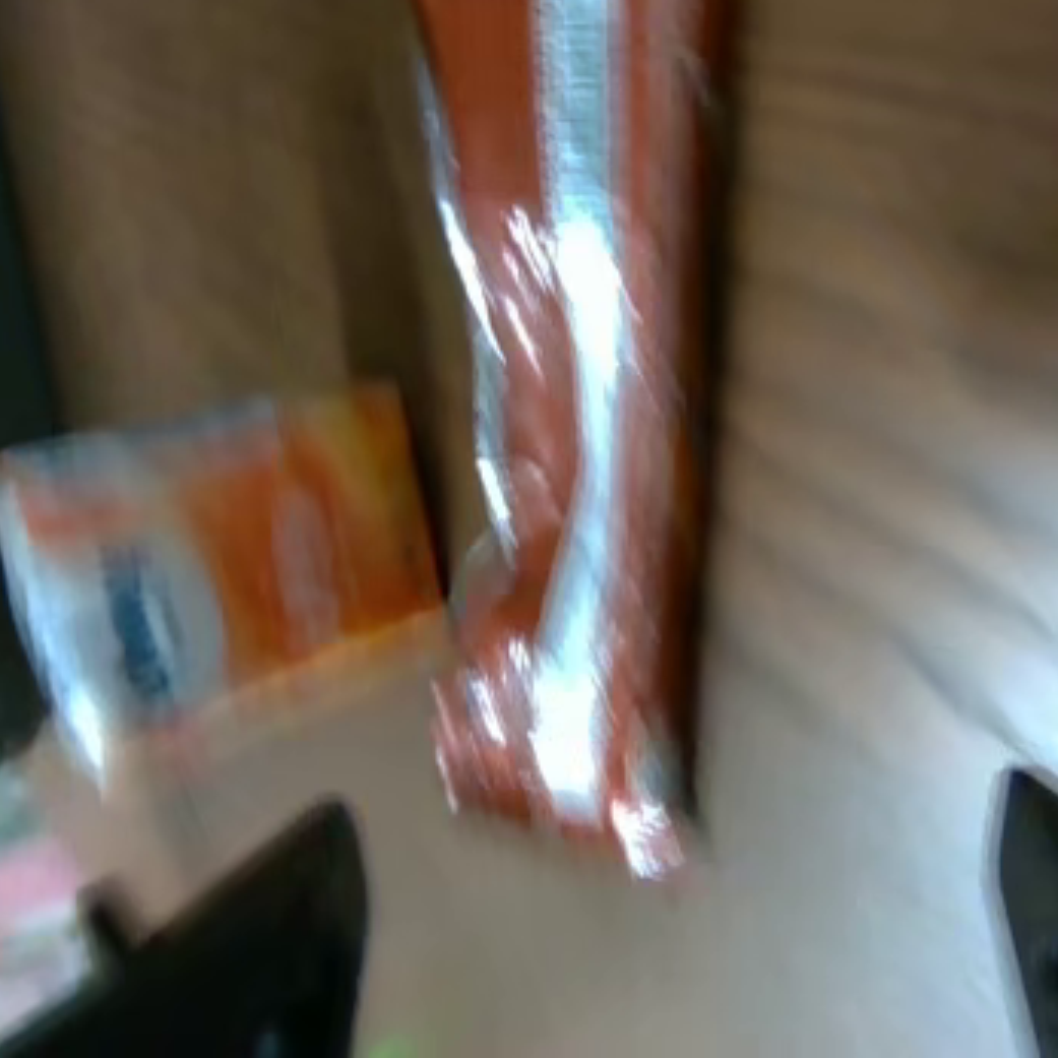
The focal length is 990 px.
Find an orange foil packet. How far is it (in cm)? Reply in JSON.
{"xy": [211, 538], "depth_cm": 17.8}
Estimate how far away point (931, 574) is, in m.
0.130
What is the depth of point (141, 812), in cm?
47.7
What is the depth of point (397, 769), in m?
0.260
